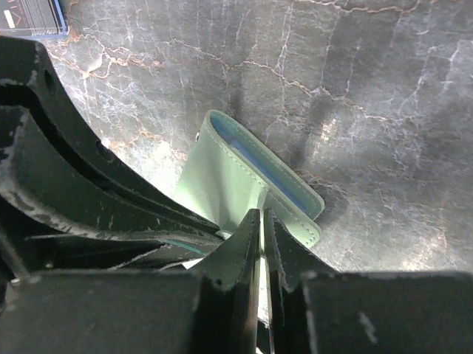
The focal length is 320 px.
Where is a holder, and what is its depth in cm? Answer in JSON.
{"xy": [220, 177], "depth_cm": 16.3}
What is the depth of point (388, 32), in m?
0.108
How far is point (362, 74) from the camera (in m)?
0.118
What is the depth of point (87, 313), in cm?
3.1
